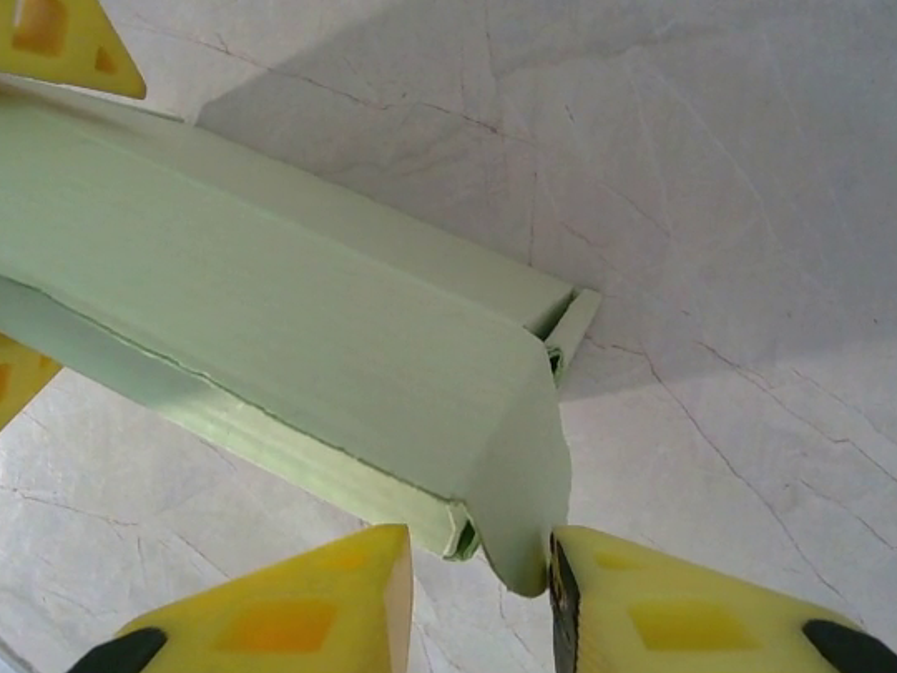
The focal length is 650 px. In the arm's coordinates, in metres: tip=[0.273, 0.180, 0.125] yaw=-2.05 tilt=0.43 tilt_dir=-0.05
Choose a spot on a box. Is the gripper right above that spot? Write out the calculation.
Box: pixel (278, 311)
Going straight down, the gripper lands at: (479, 560)
Offset right in the picture ≈ -0.025 m
Offset up in the picture ≈ 0.037 m
Picture right, in the arm's axes = (cos(yaw), sin(yaw)) = (cos(-2.05), sin(-2.05)) = (-0.461, -0.887)
Picture up, in the arm's axes = (-sin(yaw), cos(yaw)) = (0.887, -0.461)
Move = offset right · picture right + offset up · picture up = -0.025 · (-0.461, -0.887) + 0.037 · (0.887, -0.461) = (0.044, 0.005) m
Target = tip + move = (0.273, 0.180) + (0.044, 0.005) = (0.317, 0.185) m
Length of the move = √(0.044² + 0.005²) = 0.044 m
Lined up (within 0.02 m)? 0.044 ≥ 0.02, so no
